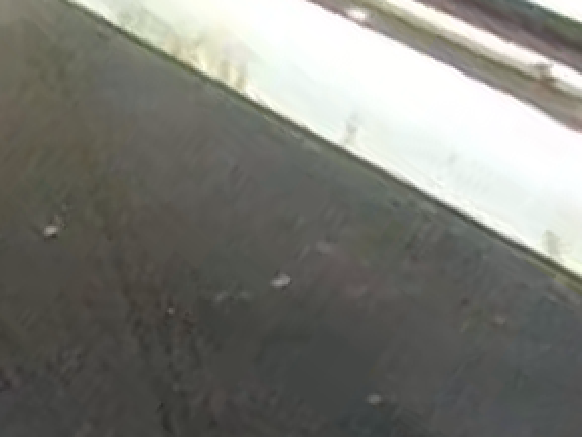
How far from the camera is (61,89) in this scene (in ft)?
3.565

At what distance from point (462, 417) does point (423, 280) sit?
122 millimetres

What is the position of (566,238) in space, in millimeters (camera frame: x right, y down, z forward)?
(262, 20, 1341)

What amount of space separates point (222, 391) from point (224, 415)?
19 millimetres

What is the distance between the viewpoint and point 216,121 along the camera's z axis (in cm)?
103.4

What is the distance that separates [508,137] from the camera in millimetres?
1317

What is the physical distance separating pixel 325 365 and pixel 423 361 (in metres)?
0.066

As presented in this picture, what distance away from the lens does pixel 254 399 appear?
2.800 ft

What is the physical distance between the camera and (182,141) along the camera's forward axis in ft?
3.360

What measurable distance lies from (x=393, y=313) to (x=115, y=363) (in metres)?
0.207

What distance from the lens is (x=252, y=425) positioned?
0.836 metres

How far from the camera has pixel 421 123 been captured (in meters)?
1.371

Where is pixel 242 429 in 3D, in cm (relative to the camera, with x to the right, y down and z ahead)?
(-3.0, 13.1, 83.0)

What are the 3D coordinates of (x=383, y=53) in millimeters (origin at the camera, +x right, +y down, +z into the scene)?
(92, -167, 1384)

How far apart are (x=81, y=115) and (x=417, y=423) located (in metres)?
0.374

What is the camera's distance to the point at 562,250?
4.423 feet

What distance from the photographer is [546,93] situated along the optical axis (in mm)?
1330

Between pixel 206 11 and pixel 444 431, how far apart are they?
29.39 inches

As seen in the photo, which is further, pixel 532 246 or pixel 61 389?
pixel 532 246
